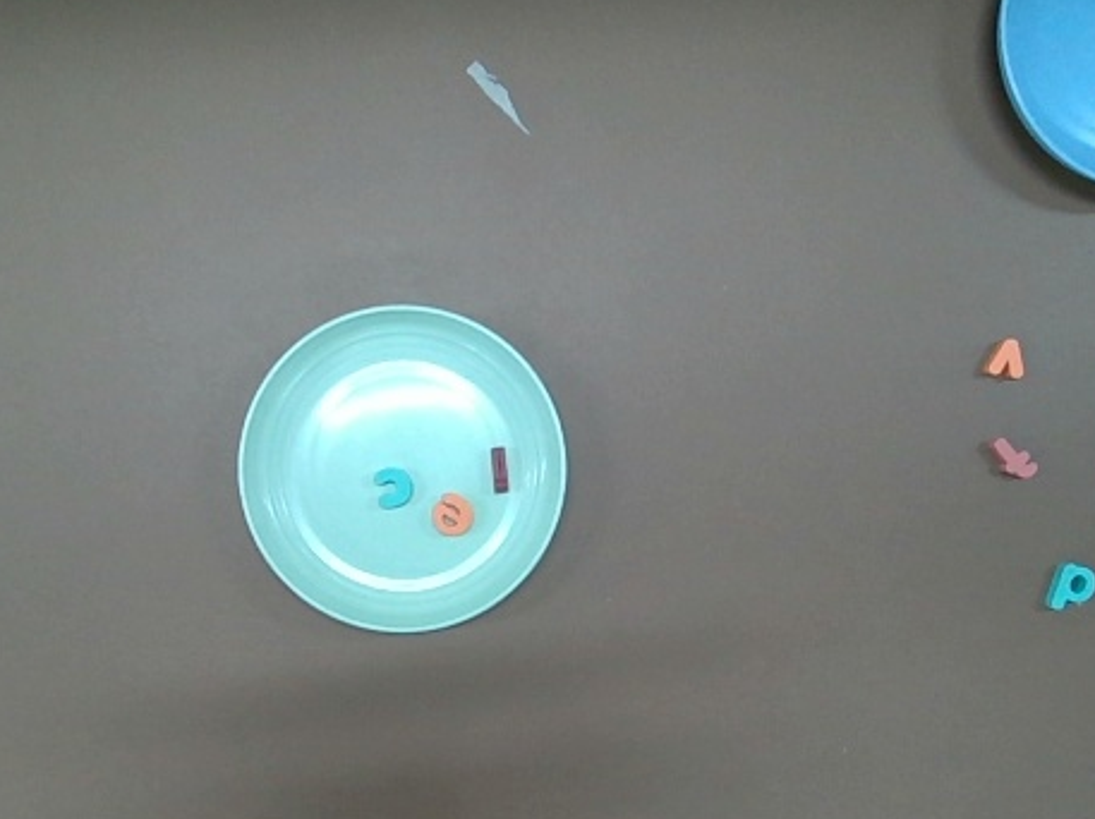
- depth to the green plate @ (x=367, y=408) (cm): 57.4
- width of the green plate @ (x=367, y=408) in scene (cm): 19.9
